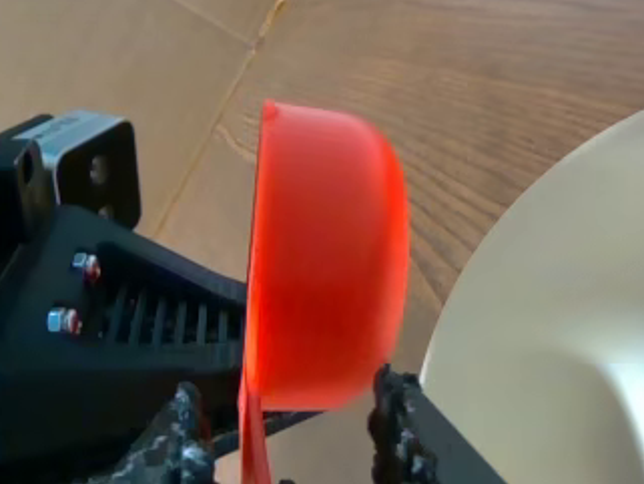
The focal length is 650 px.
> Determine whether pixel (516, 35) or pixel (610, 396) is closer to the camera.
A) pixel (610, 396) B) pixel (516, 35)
A) pixel (610, 396)
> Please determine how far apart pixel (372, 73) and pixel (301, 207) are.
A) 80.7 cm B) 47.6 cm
B) 47.6 cm
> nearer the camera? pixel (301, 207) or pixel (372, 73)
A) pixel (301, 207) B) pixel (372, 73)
A) pixel (301, 207)
